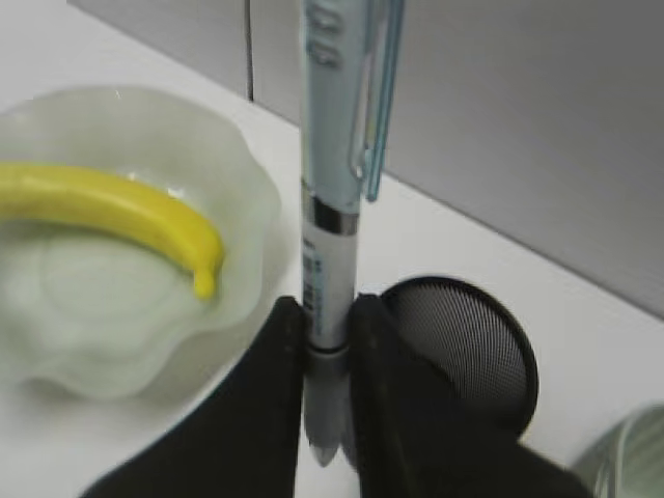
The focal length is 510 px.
I need to know: is the pen at (334,187) over 8 inches from the camera?
A) No
B) Yes
A) No

I need to know: is the spot at (94,168) over 40 inches from the camera?
A) No
B) Yes
A) No

I need to know: is the spot at (61,365) over 26 inches from the camera?
A) Yes
B) No
B) No

